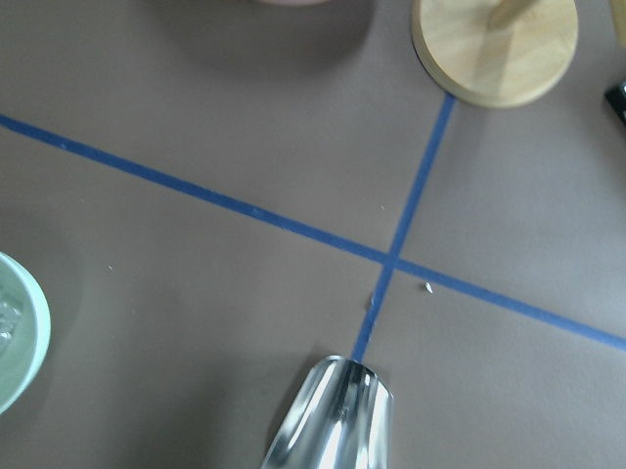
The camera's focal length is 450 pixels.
From where this photo was taken, how far away is pixel (30, 126) (inches)?
14.5
From where this photo was taken, how far away is pixel (12, 72) (inches)?
14.6
Work out how far pixel (235, 297) is from the camera's viewpoint. Report lengths in inches.
14.7
